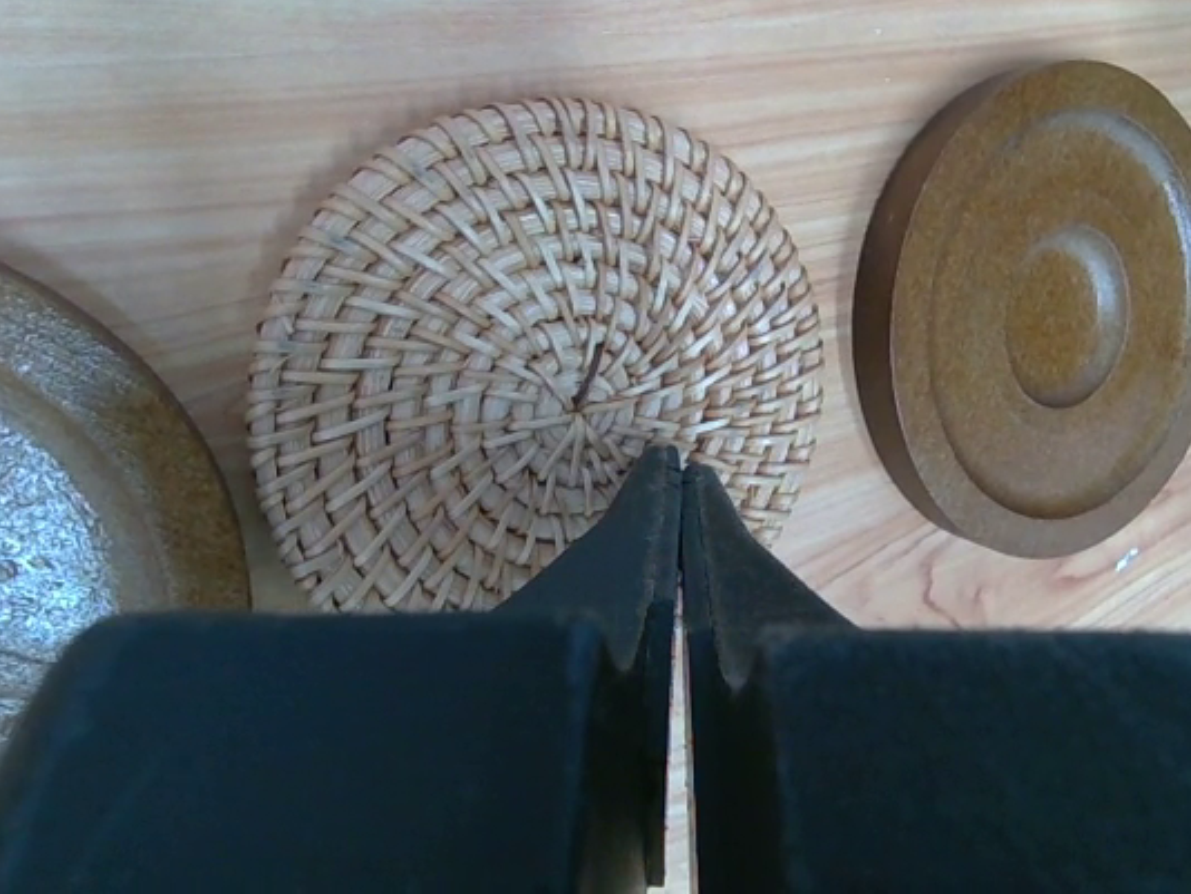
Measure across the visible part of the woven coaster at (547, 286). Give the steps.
True size ≈ 9.6 cm
Opposite edges: (249, 413), (809, 281)
Apparent size = √((809 − 249)² + (413 − 281)²) = 575 px
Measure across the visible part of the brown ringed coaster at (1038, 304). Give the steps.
True size ≈ 10.5 cm
Opposite edges: (1040, 67), (1040, 556)
Apparent size = 556 − 67 = 489 px
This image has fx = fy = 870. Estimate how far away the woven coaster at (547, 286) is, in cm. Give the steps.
Depth = focal length × true size ÷ apparent size = 870 × 9.6 ÷ 575 = 14.5 cm
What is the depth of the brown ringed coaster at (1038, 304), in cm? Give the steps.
Depth = focal length × true size ÷ apparent size = 870 × 10.5 ÷ 489 = 18.7 cm
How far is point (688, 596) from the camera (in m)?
0.089
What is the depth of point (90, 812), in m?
0.030
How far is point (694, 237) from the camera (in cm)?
15.0
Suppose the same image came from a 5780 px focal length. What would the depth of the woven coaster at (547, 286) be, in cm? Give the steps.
Depth = focal length × true size ÷ apparent size = 5780 × 9.6 ÷ 575 = 96.5 cm
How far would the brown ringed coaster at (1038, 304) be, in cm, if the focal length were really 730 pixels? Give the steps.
Depth = focal length × true size ÷ apparent size = 730 × 10.5 ÷ 489 = 15.7 cm
